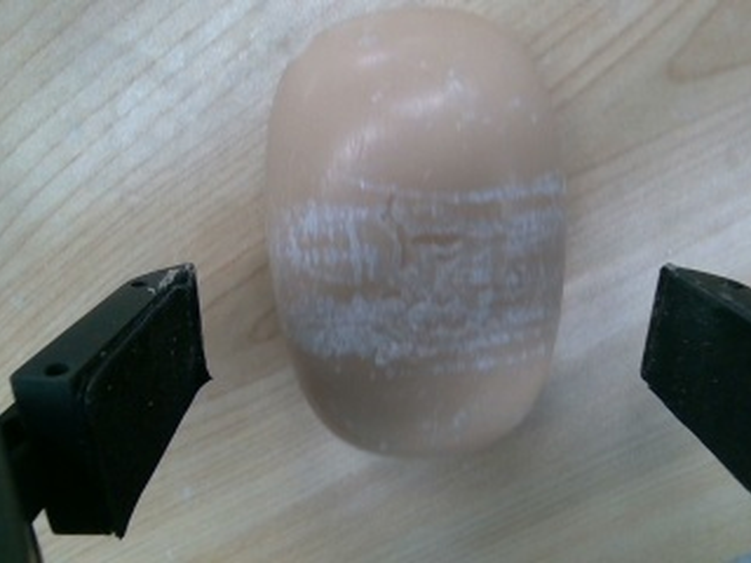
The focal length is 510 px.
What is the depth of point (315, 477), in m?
0.14
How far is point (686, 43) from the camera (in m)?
0.10
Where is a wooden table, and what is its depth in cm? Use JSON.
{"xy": [15, 141], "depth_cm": 11.4}
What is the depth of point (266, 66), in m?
0.11
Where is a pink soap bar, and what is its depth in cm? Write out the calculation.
Position in the image: (414, 221)
Edges: (266, 232), (564, 232)
Span in the image = 564 - 266 = 298 px
True span: about 5.7 cm
Depth = focal length * true span / span in the image = 510 * 5.7 / 298 = 9.8 cm
